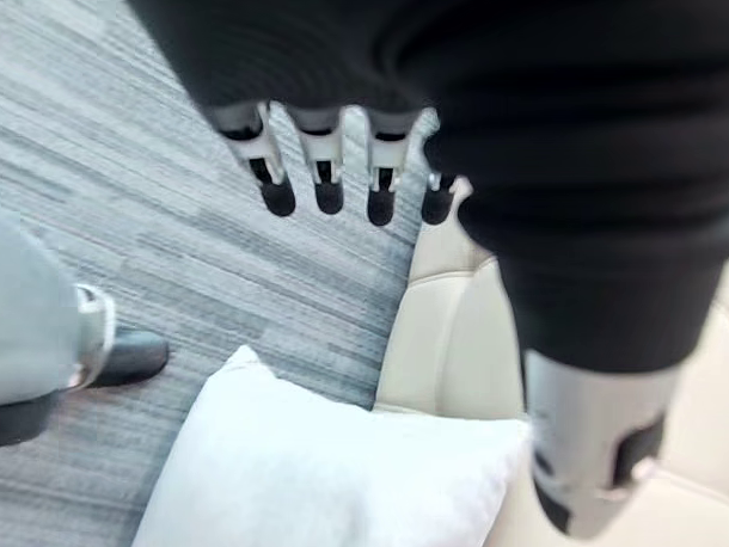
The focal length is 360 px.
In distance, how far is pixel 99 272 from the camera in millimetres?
449

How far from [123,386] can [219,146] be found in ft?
1.121

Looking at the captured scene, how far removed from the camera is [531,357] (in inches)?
2.50

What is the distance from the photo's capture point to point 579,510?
0.070 meters

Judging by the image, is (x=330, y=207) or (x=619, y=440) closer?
(x=619, y=440)

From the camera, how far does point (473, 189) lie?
0.061 meters

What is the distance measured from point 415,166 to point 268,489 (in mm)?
559

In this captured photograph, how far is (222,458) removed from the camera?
0.312 metres

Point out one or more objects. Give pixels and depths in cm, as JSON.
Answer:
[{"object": "cushion", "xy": [330, 472], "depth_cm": 24.9}]

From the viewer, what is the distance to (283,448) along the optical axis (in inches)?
11.18

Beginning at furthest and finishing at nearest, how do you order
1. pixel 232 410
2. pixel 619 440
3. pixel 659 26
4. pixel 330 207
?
pixel 232 410 → pixel 330 207 → pixel 619 440 → pixel 659 26

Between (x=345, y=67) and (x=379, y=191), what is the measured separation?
10.9cm

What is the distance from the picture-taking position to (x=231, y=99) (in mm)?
82

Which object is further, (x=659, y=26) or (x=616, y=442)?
(x=616, y=442)

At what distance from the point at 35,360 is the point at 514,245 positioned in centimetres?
29.0

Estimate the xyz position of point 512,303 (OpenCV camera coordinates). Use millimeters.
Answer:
(27, 6, 65)

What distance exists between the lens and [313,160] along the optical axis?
161mm

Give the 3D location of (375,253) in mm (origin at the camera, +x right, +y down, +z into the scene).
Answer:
(19, -33, 609)
